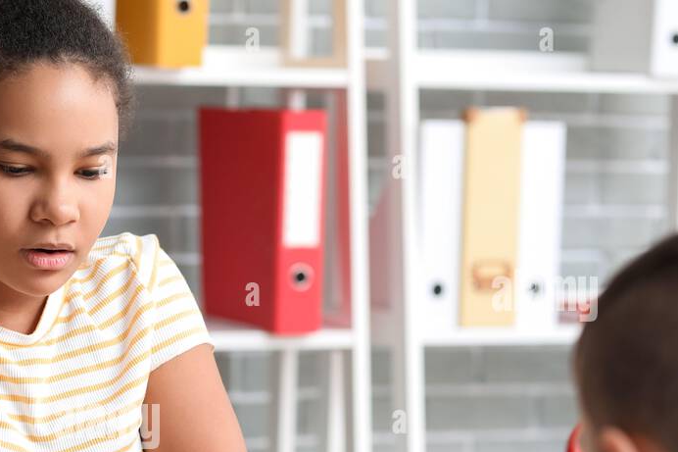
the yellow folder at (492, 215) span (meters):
0.31
